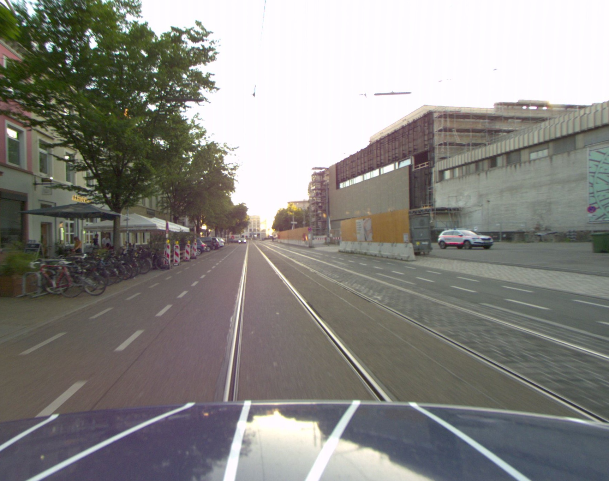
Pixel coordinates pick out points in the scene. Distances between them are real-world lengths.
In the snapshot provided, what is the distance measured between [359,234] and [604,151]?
22.3m

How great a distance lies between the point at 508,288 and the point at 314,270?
24.0 feet

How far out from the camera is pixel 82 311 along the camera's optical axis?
23.1 ft

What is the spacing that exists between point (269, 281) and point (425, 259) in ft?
40.0

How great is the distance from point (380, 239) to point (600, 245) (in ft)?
35.1

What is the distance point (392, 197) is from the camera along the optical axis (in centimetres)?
6046

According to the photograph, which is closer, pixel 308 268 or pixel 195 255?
pixel 308 268

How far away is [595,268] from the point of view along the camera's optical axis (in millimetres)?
14404

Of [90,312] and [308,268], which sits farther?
[308,268]

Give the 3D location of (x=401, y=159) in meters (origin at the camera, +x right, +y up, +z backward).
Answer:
(15.62, 13.77, -58.77)

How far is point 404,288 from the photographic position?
10.4 m

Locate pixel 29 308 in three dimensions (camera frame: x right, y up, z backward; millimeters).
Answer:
(-6894, -1708, -6929)

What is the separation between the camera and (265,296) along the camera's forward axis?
880 cm

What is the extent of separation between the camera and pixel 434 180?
50.9 m

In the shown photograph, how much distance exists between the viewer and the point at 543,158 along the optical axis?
3707cm

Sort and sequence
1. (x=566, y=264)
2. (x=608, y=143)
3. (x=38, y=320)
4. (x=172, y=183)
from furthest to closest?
(x=608, y=143) > (x=172, y=183) > (x=566, y=264) > (x=38, y=320)

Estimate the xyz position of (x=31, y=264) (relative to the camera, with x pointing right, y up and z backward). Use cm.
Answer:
(-776, -69, -789)

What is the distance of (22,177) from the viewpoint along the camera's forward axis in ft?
42.6

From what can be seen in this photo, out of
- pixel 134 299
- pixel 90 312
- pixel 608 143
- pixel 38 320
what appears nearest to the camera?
pixel 38 320

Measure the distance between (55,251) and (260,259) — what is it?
12371mm

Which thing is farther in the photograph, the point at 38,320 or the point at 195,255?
the point at 195,255

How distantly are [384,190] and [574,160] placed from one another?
29.7 m

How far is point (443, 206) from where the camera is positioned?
45491mm
